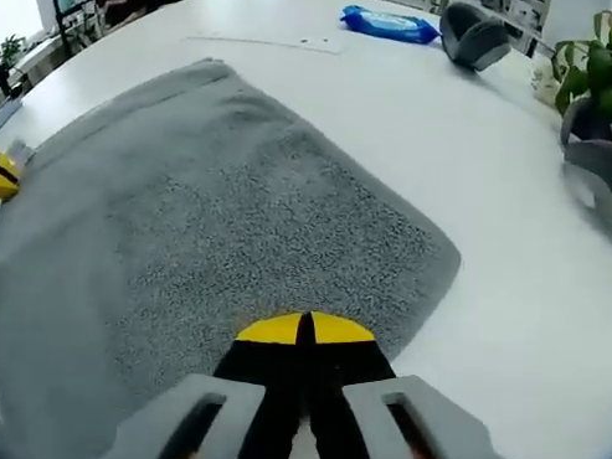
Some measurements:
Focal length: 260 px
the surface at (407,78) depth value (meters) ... 0.264
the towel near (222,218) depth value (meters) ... 0.147
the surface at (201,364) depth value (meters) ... 0.107
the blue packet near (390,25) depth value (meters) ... 0.335
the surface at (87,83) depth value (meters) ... 0.272
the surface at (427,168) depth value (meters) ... 0.187
